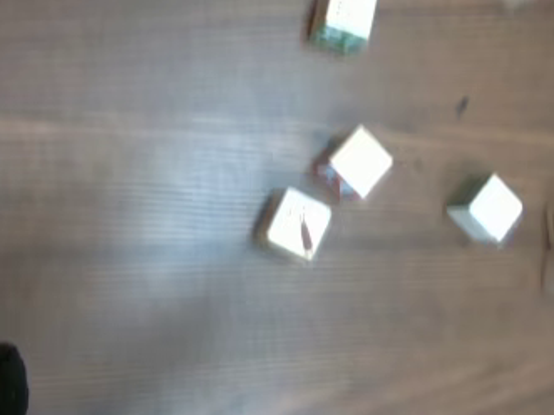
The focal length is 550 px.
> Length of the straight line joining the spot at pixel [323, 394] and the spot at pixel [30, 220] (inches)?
around 7.7 inches
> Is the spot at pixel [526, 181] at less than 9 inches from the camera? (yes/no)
no
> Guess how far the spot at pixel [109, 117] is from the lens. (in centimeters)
around 30.8 centimeters
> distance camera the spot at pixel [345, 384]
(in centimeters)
around 34.0 centimeters
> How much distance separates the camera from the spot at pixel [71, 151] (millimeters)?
around 302 millimeters
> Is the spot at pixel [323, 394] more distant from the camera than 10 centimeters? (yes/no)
yes
